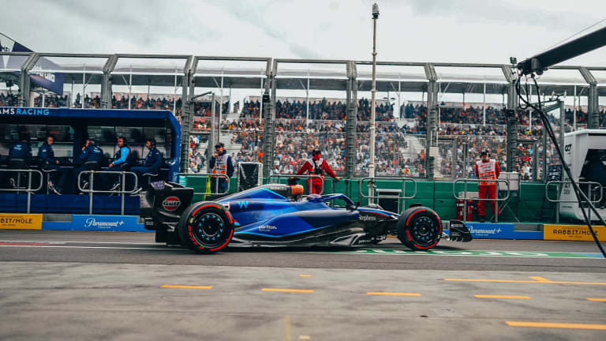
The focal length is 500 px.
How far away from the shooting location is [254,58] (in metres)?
20.0

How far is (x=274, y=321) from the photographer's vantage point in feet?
11.3

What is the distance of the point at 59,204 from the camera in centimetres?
1402

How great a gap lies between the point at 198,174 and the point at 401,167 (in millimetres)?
7417

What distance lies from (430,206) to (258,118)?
7431 mm

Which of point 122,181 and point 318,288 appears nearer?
point 318,288

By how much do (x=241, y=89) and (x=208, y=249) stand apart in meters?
13.7

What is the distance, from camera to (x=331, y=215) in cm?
838

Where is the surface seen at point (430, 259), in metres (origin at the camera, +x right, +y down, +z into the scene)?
(1.95, 1.36, 7.59)

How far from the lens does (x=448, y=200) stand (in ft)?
50.4

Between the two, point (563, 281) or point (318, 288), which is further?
point (563, 281)

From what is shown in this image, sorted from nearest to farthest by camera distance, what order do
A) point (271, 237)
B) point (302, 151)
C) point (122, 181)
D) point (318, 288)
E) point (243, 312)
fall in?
point (243, 312)
point (318, 288)
point (271, 237)
point (122, 181)
point (302, 151)

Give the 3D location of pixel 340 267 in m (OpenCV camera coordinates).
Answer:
(0.49, 1.25, 6.42)

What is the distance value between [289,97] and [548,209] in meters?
9.88

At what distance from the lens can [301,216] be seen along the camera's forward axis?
8.19m

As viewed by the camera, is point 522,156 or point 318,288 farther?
point 522,156

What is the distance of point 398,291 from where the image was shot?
467cm

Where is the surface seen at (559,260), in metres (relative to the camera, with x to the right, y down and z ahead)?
(4.18, 1.46, 8.09)

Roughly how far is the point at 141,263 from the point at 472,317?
4323mm

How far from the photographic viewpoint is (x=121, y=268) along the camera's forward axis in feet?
19.2

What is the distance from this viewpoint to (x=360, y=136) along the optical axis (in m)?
18.2

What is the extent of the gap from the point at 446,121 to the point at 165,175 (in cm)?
1044

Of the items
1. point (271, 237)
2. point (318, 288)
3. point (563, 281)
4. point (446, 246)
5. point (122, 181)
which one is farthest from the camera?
point (122, 181)
